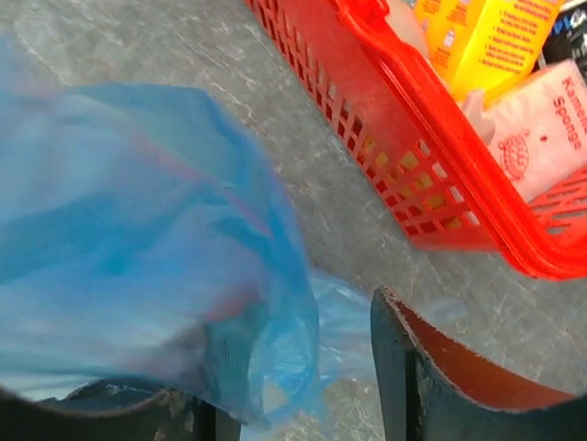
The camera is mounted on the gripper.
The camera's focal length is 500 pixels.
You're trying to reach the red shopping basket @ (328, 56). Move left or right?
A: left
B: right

B

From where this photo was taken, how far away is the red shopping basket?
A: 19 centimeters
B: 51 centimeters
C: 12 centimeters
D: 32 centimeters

D

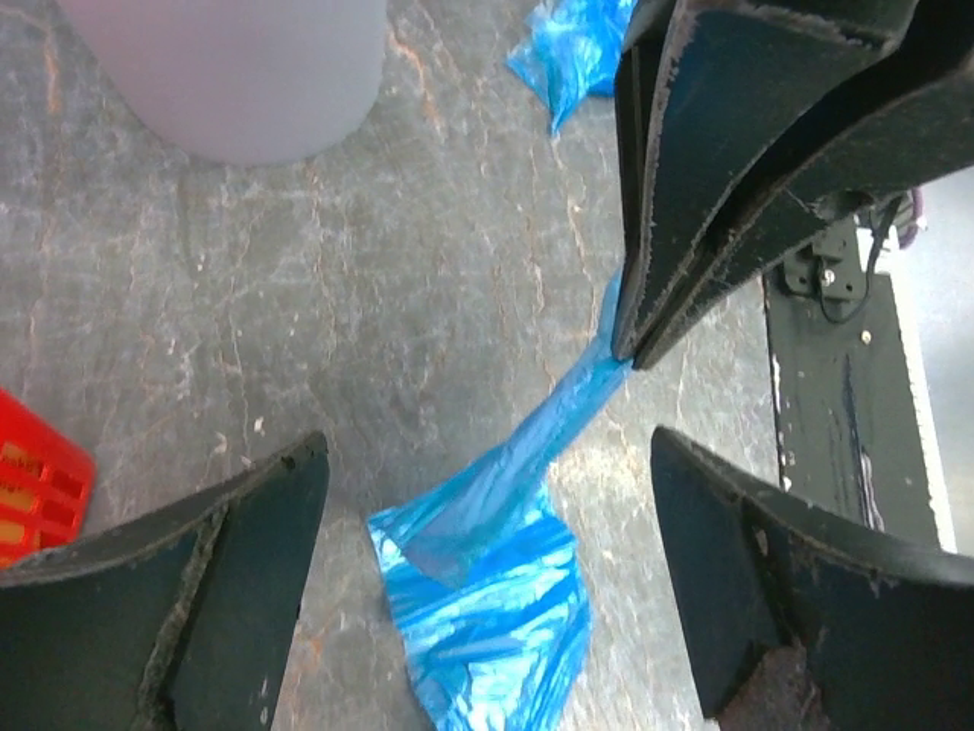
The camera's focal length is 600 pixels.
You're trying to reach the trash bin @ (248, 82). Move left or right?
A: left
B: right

A

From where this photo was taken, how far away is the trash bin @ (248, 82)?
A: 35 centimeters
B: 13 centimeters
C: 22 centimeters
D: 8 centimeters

A

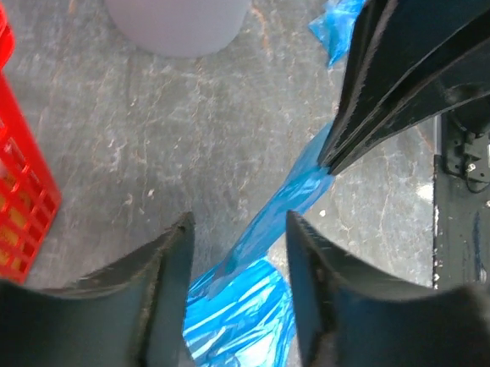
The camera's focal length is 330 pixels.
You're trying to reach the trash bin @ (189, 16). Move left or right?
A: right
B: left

B

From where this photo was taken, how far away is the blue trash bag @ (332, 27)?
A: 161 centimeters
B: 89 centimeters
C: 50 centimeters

C

